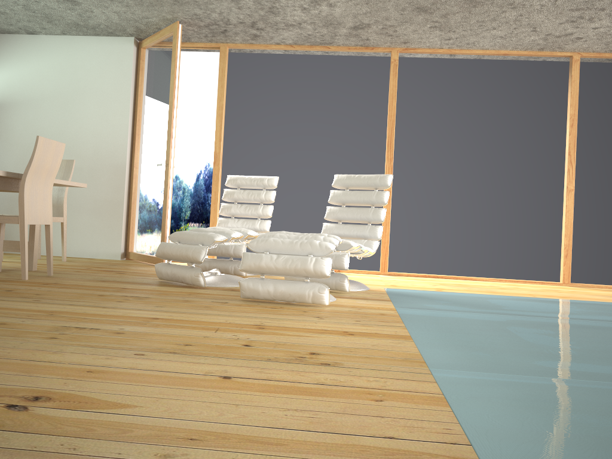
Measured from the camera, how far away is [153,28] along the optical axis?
552 centimetres

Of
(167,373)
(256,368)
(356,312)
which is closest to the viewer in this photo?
(167,373)

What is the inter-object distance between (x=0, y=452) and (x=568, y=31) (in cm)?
547

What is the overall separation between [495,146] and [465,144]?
30cm

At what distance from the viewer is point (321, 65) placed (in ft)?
19.0

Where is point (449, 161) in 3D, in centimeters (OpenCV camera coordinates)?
(153, -56, 565)

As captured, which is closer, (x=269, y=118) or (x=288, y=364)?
(x=288, y=364)

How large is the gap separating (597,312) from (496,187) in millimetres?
2214

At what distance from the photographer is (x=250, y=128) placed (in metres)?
5.84

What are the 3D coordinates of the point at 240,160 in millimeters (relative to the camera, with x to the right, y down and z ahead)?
(-721, -586, 5841)

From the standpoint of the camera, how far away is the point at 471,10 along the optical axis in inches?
183

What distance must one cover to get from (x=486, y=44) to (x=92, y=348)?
495 cm

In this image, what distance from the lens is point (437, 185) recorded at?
5654 mm

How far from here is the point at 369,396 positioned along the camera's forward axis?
60.9 inches

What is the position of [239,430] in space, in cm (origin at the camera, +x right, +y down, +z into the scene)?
(-16, 51, 124)

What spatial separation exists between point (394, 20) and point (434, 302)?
8.98ft

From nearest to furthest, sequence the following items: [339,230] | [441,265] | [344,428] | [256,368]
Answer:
[344,428] < [256,368] < [339,230] < [441,265]

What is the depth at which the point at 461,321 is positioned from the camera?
2.94 m

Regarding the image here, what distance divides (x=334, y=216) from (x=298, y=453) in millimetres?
3553

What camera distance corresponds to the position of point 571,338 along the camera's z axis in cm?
262

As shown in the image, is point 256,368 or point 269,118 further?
point 269,118

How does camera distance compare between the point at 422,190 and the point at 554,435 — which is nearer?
the point at 554,435

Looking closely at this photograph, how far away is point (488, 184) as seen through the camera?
18.4 feet
